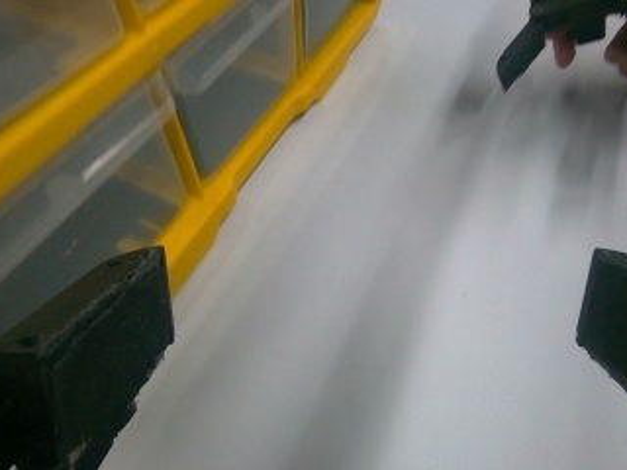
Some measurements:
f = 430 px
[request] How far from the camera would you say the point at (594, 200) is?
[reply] Approximately 26.9 centimeters.
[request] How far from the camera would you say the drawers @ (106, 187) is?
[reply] Approximately 17.8 centimeters.
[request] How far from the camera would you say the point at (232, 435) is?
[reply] Approximately 19.5 centimeters.
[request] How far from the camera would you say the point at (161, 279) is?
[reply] Approximately 8.5 centimeters.
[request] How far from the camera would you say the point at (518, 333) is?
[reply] Approximately 22.0 centimeters.
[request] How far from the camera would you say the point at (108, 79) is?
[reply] Approximately 15.3 centimeters.
